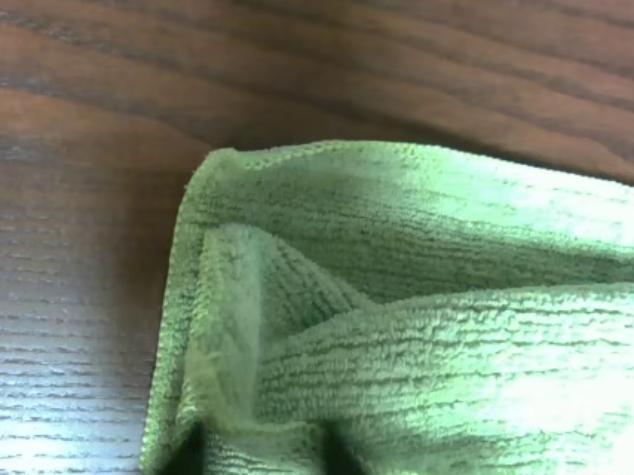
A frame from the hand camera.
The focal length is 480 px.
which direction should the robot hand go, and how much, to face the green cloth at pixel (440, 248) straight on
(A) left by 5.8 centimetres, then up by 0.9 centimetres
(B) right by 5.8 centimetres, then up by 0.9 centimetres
B
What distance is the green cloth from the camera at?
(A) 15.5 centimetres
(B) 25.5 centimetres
A
